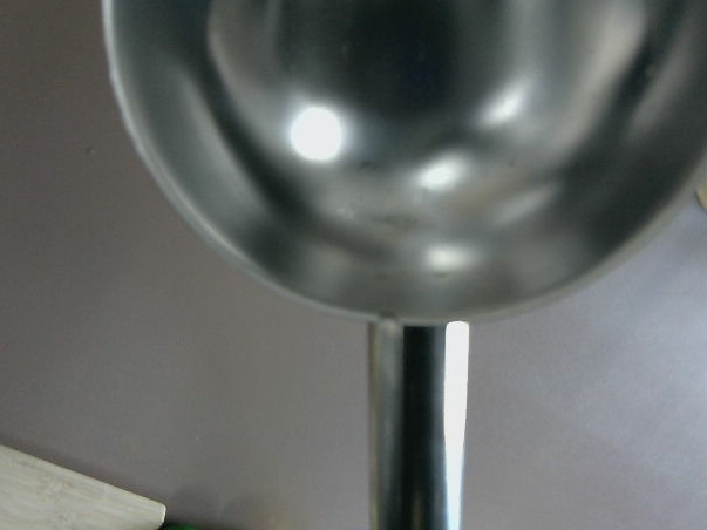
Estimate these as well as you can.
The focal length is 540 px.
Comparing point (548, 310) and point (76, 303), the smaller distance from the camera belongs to point (76, 303).
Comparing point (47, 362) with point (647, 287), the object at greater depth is point (647, 287).
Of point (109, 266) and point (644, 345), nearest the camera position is point (109, 266).
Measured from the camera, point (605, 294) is 45.8 cm away.
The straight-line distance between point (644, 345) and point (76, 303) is 47.1 cm.
